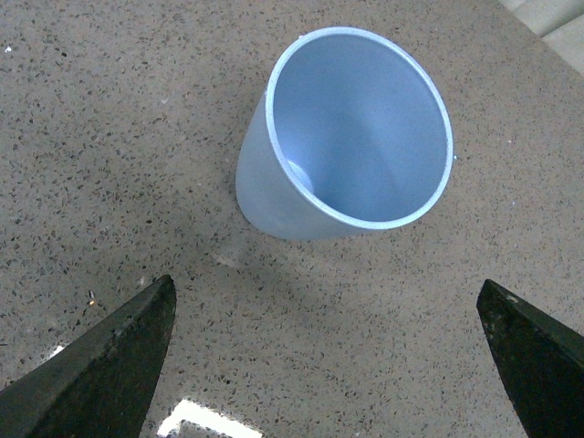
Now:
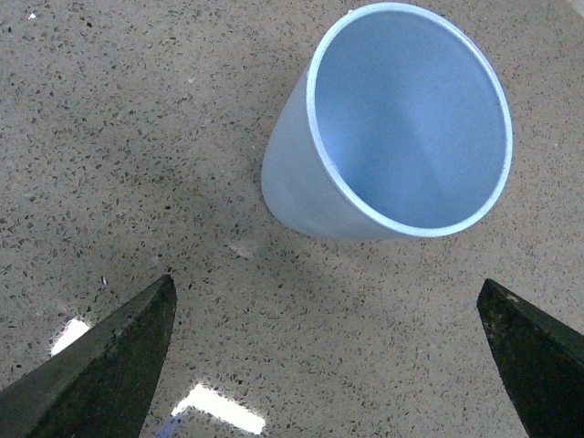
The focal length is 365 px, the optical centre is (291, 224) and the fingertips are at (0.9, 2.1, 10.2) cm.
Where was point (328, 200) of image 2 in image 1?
[294, 205]
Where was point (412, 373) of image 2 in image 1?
[391, 362]
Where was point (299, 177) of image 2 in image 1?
[267, 186]
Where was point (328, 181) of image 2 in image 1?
[292, 187]
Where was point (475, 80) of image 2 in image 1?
[418, 90]
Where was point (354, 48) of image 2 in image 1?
[307, 69]
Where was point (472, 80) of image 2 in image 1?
[415, 90]
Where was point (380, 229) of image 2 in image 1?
[342, 226]
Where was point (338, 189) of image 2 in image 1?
[300, 194]
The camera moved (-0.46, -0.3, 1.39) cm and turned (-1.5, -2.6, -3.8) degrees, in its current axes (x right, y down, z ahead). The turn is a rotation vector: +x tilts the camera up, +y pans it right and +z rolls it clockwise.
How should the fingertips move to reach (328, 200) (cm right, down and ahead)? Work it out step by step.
In image 1: (294, 205)
Lens distortion: small
With the camera's turn undone = (294, 205) rotated by (1.5, 2.6, 3.8) degrees = (312, 196)
Disparity in x = 312 - 328 = -16 px
Pixels from centre = 312 - 291 = 21 px
Depth = (focal length · move right - pixels from centre · move ahead) / disparity = (365 · (-0.46) - 21 · 1.39) / (-16) = (-167.9 - 29.19) / (-16) = -197.09 / (-16) = 12.3 cm
Right of the camera = (x - centre x) · depth / focal length = (328 - 291) · 12.3 / 365 = 1.2 cm
Down from the camera = (y - centre y) · depth / focal length = (200 - 224) · 12.3 / 365 = -0.8 cm
Offset = (right, down, depth) - fingertips = (1.2, -0.8, 12.3) - (0.9, 2.1, 10.2) = (0.3, -2.9, 2.1) cm
Is that point where the fingertips would close? no
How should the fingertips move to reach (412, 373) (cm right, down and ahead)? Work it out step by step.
In image 1: (391, 362)
Lens distortion: small, but there's too little parallax to triangulate reliably
Depth by eye ≈ 22.3 cm
Right of the camera = (x - centre x) · depth / focal length = (412 - 291) · 22.3 / 365 = 7.4 cm
Down from the camera = (y - centre y) · depth / focal length = (373 - 224) · 22.3 / 365 = 9.1 cm
Offset = (right, down, depth) - fingertips = (7.4, 9.1, 22.3) - (0.9, 2.1, 10.2) = (6.5, 7.0, 12.1) cm
Is that point where the fingertips would close? no
